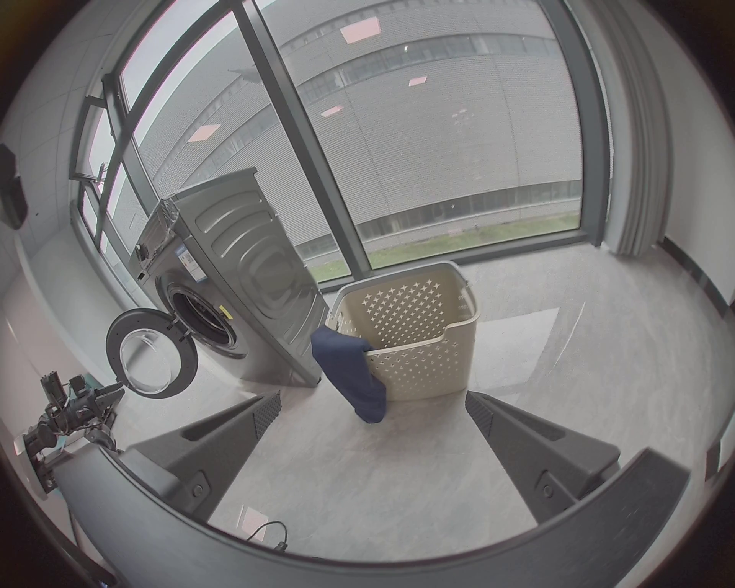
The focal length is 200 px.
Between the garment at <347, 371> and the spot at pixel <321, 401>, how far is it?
416 mm
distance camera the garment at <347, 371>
430 mm
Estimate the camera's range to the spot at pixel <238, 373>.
878 mm
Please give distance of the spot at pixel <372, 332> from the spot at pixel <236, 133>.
1268 mm
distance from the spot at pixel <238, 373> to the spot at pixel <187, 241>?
770 mm
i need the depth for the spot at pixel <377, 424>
584 mm
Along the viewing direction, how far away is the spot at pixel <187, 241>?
381 mm
